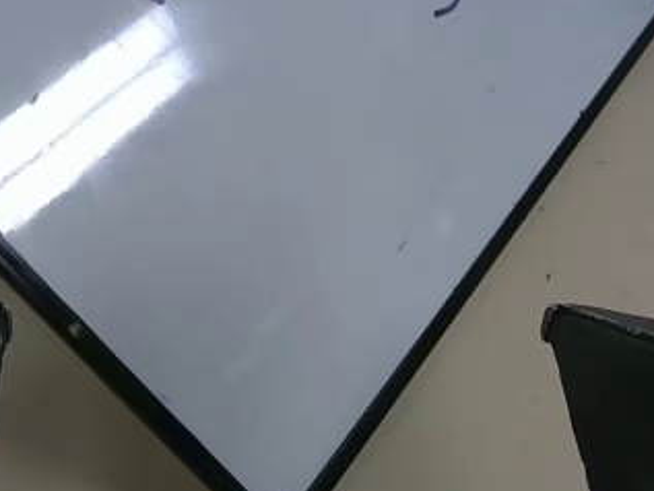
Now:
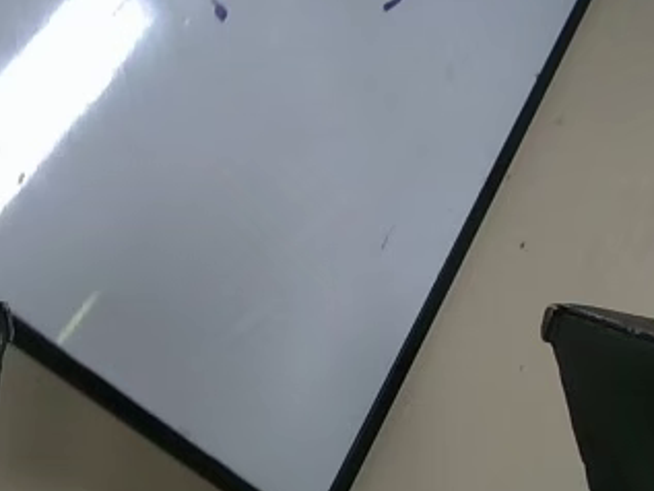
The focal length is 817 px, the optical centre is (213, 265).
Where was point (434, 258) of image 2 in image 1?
[453, 271]
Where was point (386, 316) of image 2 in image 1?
[396, 320]
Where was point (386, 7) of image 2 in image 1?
[437, 14]
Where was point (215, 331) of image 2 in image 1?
[213, 299]
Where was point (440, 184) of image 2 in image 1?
[469, 198]
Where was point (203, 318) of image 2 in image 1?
[202, 283]
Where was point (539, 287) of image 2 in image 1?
hidden
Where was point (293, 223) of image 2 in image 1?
[312, 207]
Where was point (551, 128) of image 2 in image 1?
[587, 172]
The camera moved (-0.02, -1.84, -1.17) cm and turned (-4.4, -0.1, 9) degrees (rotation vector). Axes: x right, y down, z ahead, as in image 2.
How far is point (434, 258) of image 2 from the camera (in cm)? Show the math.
Match in image 1: (453, 271)
Lens distortion: small
With the camera's turn undone = (453, 271) rotated by (4.4, 0.1, -9) degrees = (449, 170)
Shift in y = 170 - 258 = -88 px
Pixels from centre = 170 - 265 = -95 px
Depth = (focal length * move down - pixels from centre * move ahead) / shift = (817 * (-1.84) - (-95) * (-1.17)) / (-88) = (-1503.28 - 111.15) / (-88) = -1614.43 / (-88) = 18.3 cm
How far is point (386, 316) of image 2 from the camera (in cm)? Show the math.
Match in image 1: (396, 320)
Lens distortion: small
With the camera's turn undone = (396, 320) rotated by (4.4, 0.1, -9) degrees = (399, 228)
Shift in y = 228 - 316 = -88 px
Pixels from centre = 228 - 265 = -37 px
Depth = (focal length * move down - pixels from centre * move ahead) / shift = (817 * (-1.84) - (-37) * (-1.17)) / (-88) = (-1503.28 - 43.29) / (-88) = -1546.57 / (-88) = 17.6 cm
